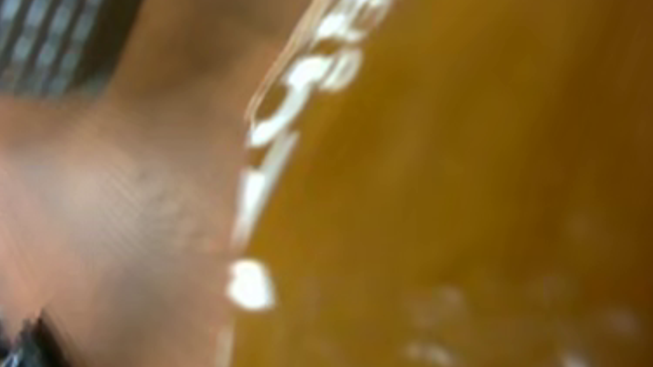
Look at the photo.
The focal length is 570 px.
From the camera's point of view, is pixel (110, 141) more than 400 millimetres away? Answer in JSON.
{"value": true}

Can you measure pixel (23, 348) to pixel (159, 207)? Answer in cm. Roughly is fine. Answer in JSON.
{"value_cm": 21}

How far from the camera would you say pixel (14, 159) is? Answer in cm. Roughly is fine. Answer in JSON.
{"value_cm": 68}

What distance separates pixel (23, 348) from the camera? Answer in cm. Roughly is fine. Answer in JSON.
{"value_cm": 56}

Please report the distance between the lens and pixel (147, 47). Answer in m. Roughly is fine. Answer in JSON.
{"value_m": 0.54}

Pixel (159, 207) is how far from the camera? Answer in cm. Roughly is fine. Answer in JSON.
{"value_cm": 50}

